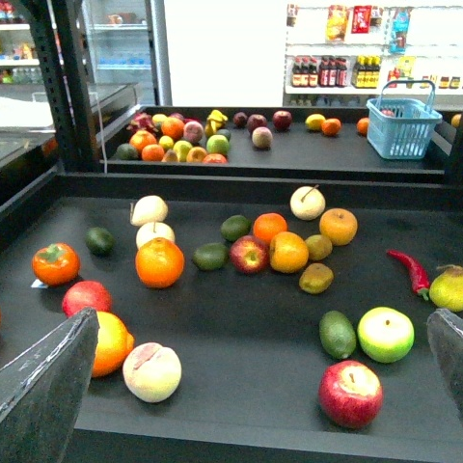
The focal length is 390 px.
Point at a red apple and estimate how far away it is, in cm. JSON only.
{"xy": [350, 394], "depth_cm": 47.2}
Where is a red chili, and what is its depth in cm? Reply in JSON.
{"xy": [417, 274], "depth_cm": 75.9}
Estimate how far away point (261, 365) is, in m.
0.599
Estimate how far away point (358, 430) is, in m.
0.484
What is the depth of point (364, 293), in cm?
74.6
